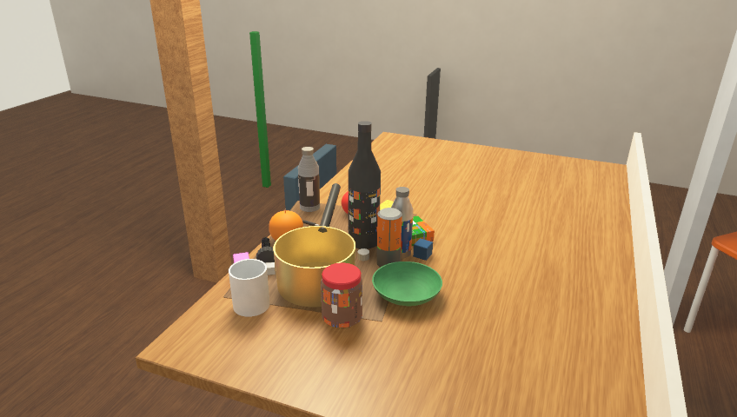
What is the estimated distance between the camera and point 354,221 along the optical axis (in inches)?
51.07

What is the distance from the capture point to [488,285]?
119.7 cm

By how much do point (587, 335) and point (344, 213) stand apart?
0.69m

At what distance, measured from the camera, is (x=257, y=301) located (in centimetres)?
108.1

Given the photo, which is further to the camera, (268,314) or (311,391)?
(268,314)

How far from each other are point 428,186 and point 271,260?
59.8 cm

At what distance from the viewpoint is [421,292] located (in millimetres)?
1163

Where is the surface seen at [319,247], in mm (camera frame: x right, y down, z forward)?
(-110, 87, 1246)

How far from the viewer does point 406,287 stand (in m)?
1.18

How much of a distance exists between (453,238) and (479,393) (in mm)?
512

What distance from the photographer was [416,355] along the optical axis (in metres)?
1.00

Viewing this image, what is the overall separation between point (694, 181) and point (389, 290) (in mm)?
1750

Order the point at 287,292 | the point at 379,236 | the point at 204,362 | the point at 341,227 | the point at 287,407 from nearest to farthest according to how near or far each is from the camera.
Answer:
1. the point at 287,407
2. the point at 204,362
3. the point at 287,292
4. the point at 379,236
5. the point at 341,227

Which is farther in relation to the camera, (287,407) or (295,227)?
(295,227)

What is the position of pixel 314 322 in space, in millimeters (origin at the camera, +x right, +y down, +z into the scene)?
(-106, 223, 1079)

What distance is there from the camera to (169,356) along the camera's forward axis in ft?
3.25

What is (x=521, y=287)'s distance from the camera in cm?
119.3
